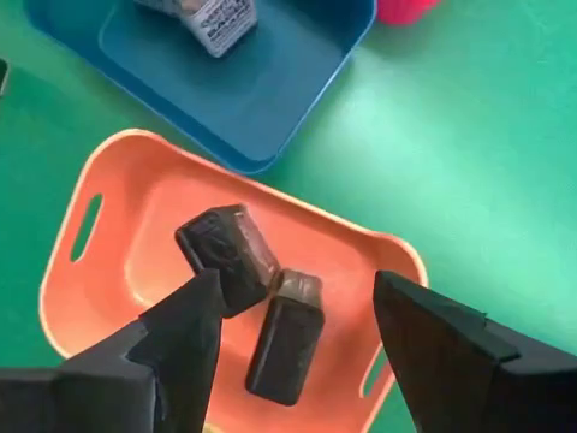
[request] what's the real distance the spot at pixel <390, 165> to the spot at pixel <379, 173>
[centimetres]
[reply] 1.0 centimetres
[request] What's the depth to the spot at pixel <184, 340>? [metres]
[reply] 0.071 metres
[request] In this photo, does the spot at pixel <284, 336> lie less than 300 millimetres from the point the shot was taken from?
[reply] Yes
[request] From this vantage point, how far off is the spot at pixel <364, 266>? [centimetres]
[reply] 28.5 centimetres
